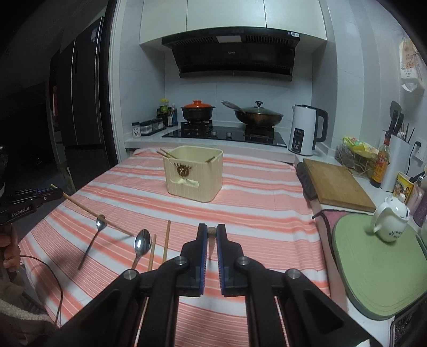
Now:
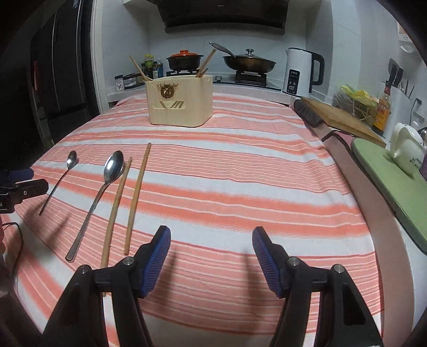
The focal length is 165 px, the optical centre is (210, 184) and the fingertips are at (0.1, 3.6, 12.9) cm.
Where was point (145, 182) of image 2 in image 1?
[168, 259]
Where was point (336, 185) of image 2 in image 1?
[313, 263]
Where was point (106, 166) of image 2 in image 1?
[136, 242]
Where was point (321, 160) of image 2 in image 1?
[308, 237]
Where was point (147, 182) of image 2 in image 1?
[170, 260]
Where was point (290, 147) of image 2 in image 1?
[284, 225]
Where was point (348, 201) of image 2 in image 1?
[320, 276]
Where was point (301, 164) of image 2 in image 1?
[290, 243]
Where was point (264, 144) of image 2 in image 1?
[262, 225]
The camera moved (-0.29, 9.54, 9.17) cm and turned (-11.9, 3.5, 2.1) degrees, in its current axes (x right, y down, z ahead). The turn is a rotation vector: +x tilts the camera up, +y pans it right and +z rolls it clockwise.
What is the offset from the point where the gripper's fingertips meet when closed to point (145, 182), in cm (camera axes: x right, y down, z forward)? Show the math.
Same point in image 1: (168, 259)
Lens distortion: too large to triangulate
Depth: about 22.9 cm
Right of the camera: about -9.7 cm
Down from the camera: about -0.3 cm
From the fingertips = (right, down, depth) - fingertips = (-9.7, -0.3, 22.9) - (0.1, 3.6, 12.9) = (-9.8, -3.9, 10.0) cm
Between the fingers? no
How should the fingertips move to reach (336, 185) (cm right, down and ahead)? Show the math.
Same point in image 1: (313, 263)
Lens distortion: large, but it has little effect on this depth
Corrected for the turn = (313, 263) rotated by (11.9, -3.5, -2.1) degrees = (295, 219)
Disparity in x = 295 - 336 = -41 px
Pixels from centre = 295 - 210 = 85 px
Depth = (focal length * move right - pixels from centre * move ahead) / disparity = (165 * (-0.29) - 85 * 9.17) / (-41) = (-47.85 - 779.45) / (-41) = -827.3 / (-41) = 20.2 cm
Right of the camera: about 19.7 cm
Down from the camera: about 0.1 cm
From the fingertips = (right, down, depth) - fingertips = (19.7, 0.1, 20.2) - (0.1, 3.6, 12.9) = (19.6, -3.5, 7.3) cm
Between the fingers? no
